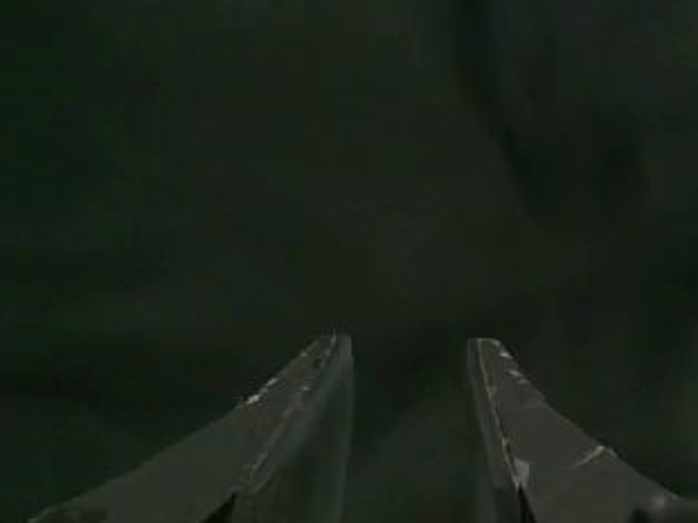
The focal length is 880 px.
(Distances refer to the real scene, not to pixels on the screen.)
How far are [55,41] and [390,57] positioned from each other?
0.292 feet

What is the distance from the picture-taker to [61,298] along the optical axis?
9.13 inches

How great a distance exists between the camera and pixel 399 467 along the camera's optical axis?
0.26 meters

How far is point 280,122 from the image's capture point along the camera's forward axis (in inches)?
9.61

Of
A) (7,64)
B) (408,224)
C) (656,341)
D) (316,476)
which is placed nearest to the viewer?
(316,476)

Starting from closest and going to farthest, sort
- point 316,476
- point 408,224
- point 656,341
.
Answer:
point 316,476 → point 408,224 → point 656,341

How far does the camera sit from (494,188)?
0.901 ft

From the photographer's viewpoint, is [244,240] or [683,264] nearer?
[244,240]

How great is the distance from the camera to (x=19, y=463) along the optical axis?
23.0 cm

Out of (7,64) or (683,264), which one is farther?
(683,264)

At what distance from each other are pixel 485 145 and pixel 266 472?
0.20 meters

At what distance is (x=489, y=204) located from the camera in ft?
0.90

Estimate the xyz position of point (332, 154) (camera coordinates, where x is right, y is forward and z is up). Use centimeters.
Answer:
(-0.4, 25.1, 3.0)

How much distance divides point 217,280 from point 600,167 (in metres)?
0.13

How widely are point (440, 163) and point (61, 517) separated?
0.20m

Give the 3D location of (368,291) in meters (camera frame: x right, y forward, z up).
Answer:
(0.006, 0.264, -0.009)

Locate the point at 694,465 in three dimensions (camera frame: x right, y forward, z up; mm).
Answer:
(131, 322, -78)

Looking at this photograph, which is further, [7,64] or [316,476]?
[7,64]

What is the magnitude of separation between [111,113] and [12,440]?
8.5 cm

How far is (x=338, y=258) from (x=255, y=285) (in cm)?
2.5

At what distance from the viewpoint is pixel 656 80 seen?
0.928 ft

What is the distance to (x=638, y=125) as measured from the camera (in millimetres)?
284

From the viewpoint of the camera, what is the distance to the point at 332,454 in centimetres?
12.8
